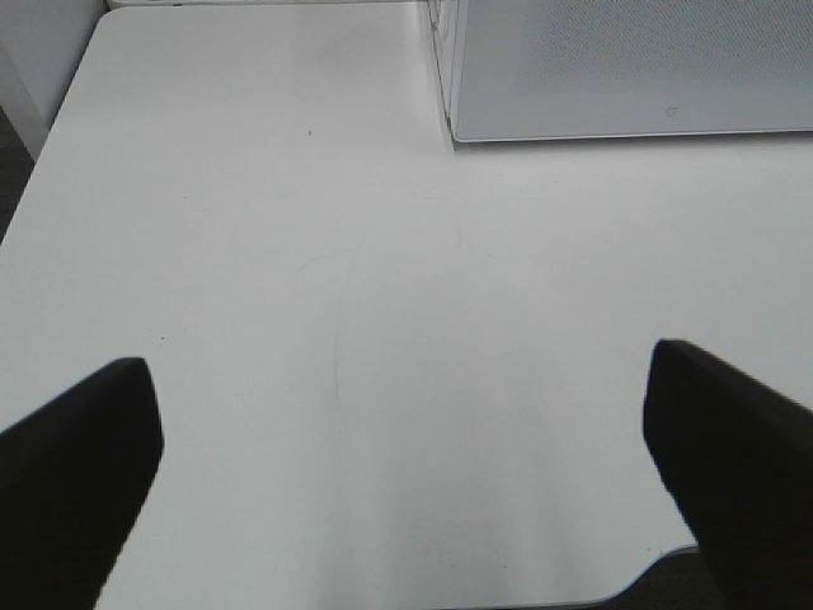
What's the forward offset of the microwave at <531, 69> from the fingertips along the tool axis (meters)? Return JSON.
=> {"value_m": 0.398}
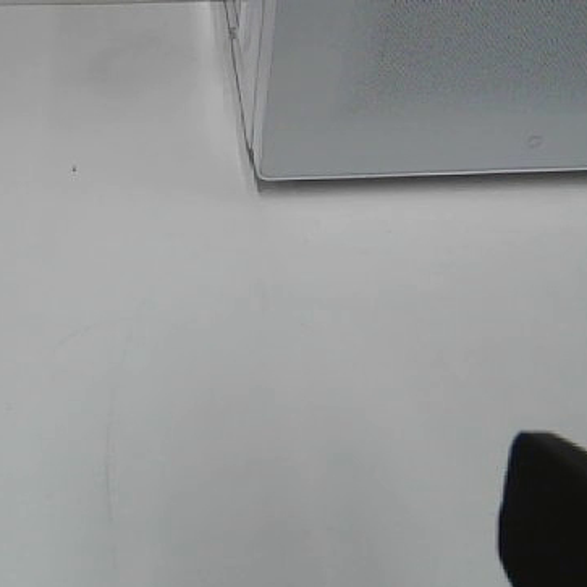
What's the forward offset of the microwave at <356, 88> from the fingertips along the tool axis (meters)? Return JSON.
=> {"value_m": 0.404}
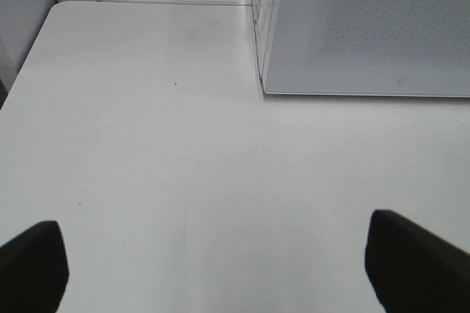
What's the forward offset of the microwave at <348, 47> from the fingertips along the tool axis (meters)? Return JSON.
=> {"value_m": 0.393}
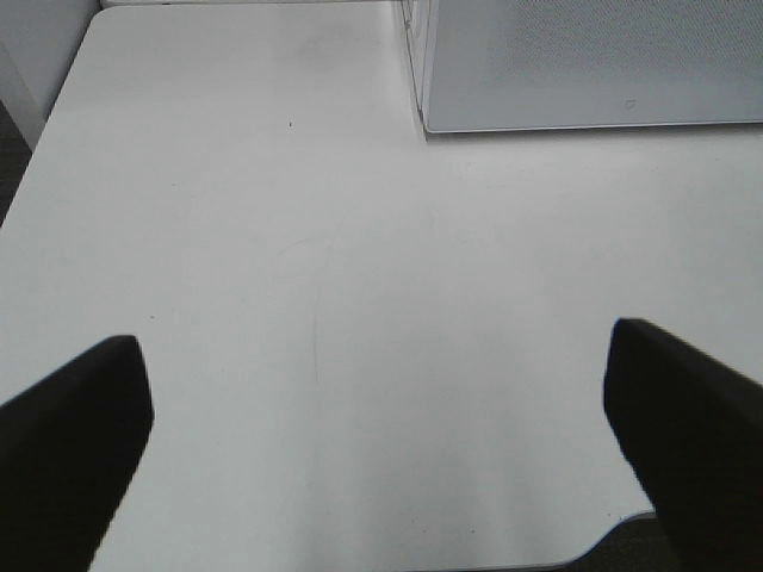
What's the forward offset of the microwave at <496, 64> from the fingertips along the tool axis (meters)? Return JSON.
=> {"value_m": 0.406}
